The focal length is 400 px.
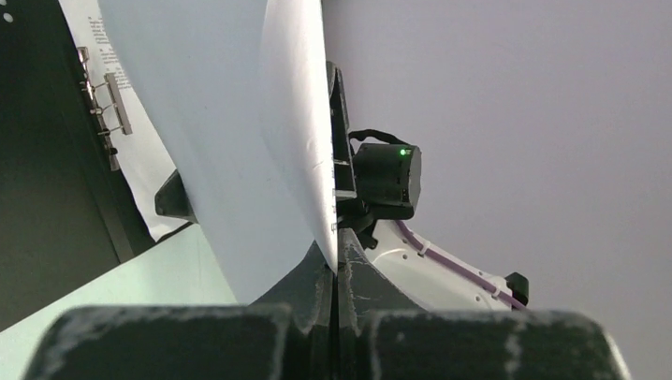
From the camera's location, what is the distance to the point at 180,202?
25.7 cm

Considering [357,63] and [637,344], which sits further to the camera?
[357,63]

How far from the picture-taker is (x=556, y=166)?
791mm

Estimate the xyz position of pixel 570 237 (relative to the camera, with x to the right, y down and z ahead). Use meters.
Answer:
(0.467, 0.094, 0.794)

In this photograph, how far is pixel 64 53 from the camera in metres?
0.417

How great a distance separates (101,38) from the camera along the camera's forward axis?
17.90 inches

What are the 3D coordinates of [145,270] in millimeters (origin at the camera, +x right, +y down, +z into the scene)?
(-231, 97, 491)

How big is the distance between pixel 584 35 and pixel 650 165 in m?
0.270

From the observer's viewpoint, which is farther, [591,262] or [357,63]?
[357,63]

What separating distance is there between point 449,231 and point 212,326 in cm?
91.0

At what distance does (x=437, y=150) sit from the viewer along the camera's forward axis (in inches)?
35.19

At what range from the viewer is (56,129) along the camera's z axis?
1.338ft

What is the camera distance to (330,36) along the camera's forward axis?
0.982m

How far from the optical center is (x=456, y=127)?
87.1 centimetres

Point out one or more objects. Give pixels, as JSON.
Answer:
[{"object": "paper", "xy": [222, 98]}]

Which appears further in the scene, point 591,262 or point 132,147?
point 591,262

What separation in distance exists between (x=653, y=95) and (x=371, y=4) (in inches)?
23.63
